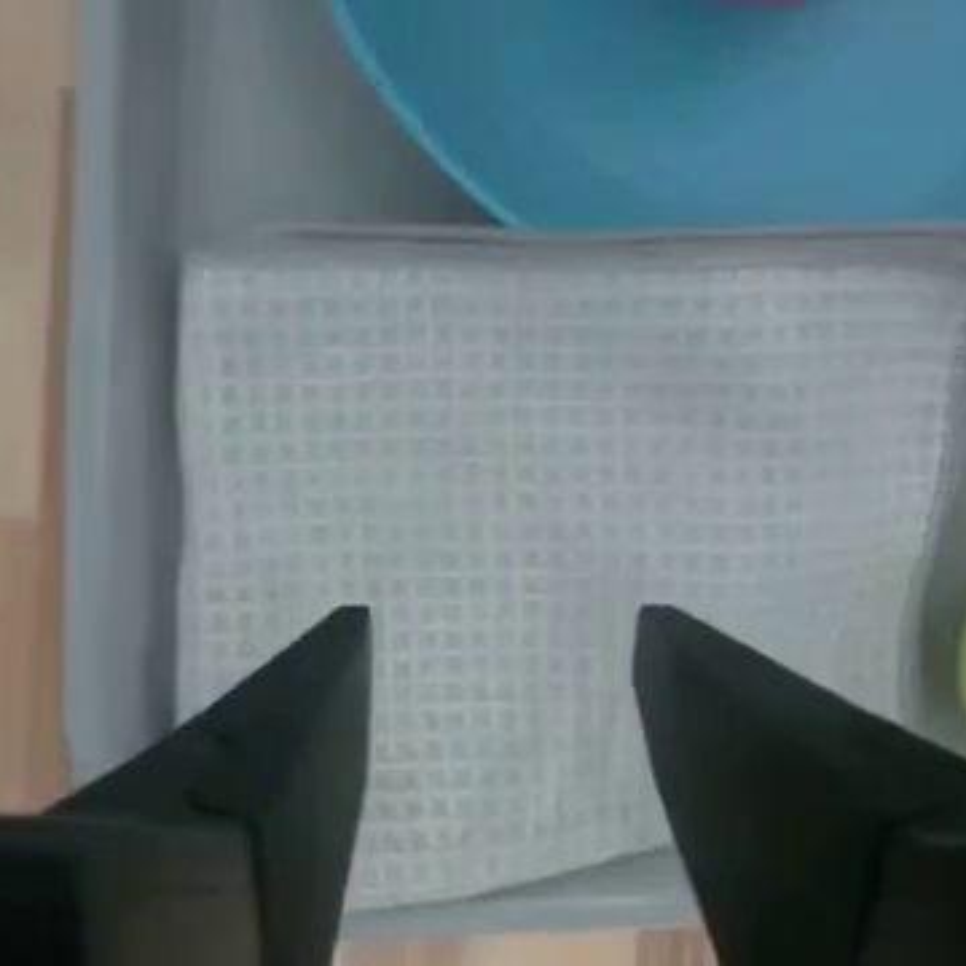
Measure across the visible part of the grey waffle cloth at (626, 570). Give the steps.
Physical span: about 20.0 cm
Opposite edges: (181, 569), (919, 572)
Span in pixels = sqrt((919 - 181)^2 + (572 - 569)^2) = 738 px
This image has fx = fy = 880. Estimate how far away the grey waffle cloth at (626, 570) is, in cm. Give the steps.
Distance = focal length * physical span / span in pixels = 880 * 20.0 / 738 = 23.8 cm
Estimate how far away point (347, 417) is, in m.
0.226
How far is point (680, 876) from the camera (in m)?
0.233
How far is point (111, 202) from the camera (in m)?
0.216
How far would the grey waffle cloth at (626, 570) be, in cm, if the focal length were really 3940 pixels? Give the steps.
Distance = focal length * physical span / span in pixels = 3940 * 20.0 / 738 = 106.8 cm
